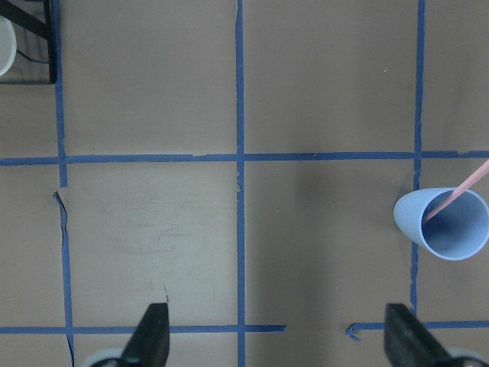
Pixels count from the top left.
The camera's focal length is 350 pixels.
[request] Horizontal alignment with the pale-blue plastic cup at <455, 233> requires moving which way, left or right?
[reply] right
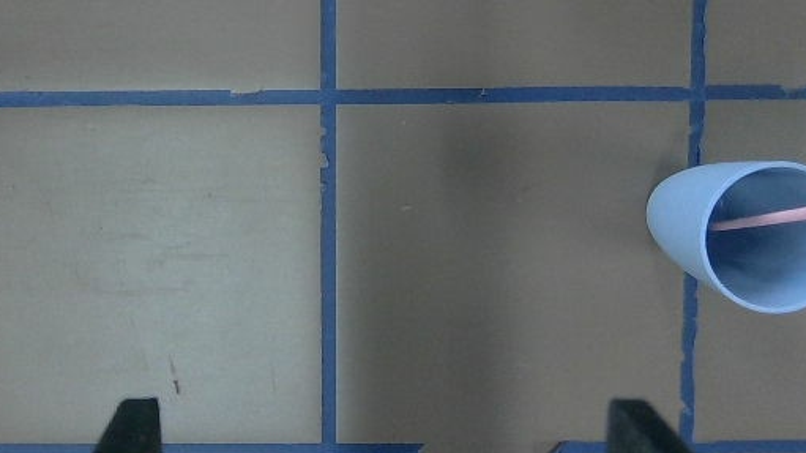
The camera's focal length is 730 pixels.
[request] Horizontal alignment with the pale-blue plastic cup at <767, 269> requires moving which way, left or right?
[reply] right
